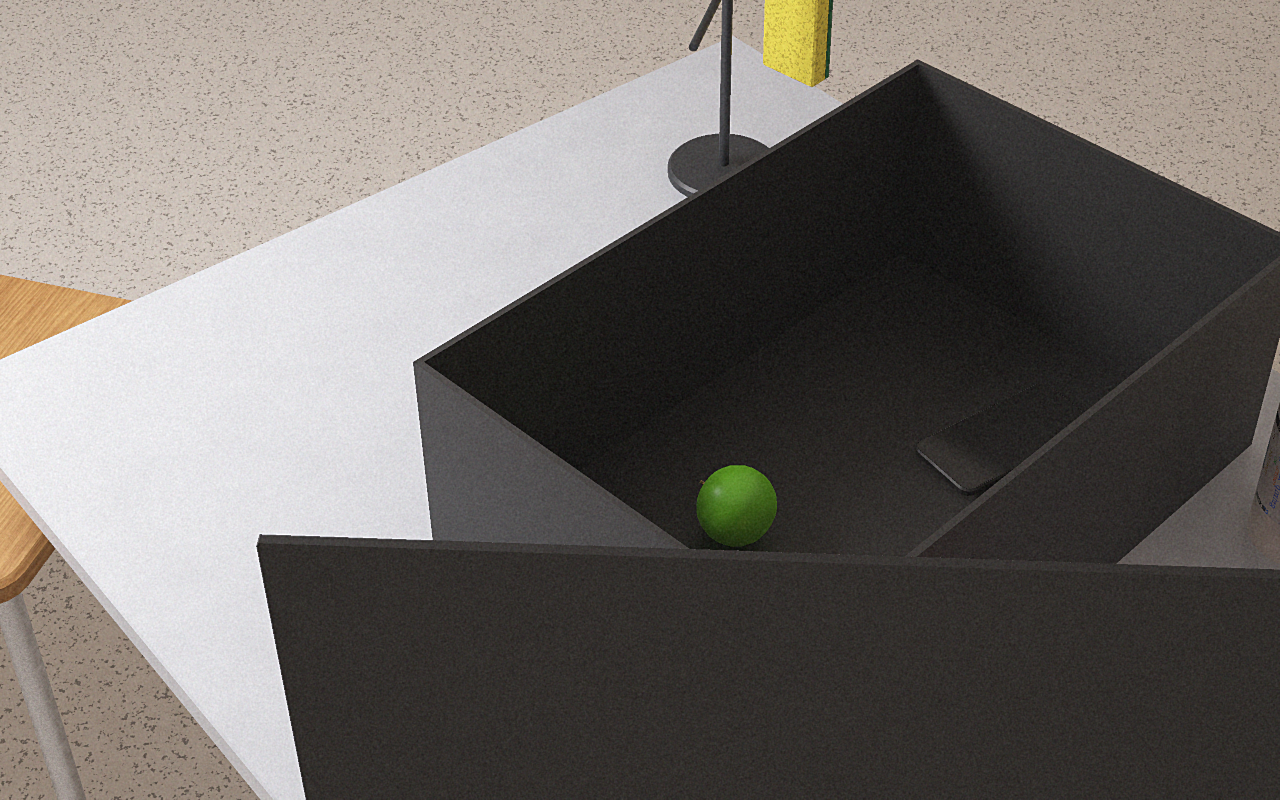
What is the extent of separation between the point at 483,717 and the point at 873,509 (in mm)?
711

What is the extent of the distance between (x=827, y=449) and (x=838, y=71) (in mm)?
1740

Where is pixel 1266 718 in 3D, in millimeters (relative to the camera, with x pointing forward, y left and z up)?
(1001, -316, -161)

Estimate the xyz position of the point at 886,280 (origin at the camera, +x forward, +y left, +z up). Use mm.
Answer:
(1921, -238, 116)

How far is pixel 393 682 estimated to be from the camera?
3.351ft

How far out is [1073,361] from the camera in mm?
1828

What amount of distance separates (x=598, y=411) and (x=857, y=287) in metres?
0.345

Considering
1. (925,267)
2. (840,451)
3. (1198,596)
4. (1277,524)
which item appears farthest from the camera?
(925,267)

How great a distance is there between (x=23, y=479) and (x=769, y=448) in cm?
65.1

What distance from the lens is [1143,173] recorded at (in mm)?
1679

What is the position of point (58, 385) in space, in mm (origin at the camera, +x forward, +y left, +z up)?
(1821, 533, 13)

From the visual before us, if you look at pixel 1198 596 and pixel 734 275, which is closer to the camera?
pixel 1198 596

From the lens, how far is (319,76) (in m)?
3.370

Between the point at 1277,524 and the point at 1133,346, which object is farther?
the point at 1133,346

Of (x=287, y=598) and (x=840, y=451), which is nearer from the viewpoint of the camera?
(x=287, y=598)

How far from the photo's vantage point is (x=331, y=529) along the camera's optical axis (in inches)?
66.06

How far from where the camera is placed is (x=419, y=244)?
1977 mm

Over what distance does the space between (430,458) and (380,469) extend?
0.186 meters

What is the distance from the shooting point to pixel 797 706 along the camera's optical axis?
1016 millimetres

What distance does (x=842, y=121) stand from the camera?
176.3 cm

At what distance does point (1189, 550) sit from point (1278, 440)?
12.6 centimetres

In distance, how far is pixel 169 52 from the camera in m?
3.432

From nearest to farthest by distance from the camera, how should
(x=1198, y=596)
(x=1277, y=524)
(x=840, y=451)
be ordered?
(x=1198, y=596)
(x=1277, y=524)
(x=840, y=451)
